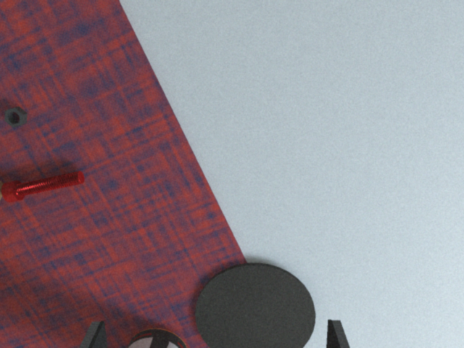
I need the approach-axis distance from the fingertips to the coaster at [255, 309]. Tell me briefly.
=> 16.5 cm more.
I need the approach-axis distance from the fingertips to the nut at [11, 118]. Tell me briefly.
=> 17.0 cm more.
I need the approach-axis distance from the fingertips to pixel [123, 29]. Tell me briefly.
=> 16.7 cm more.
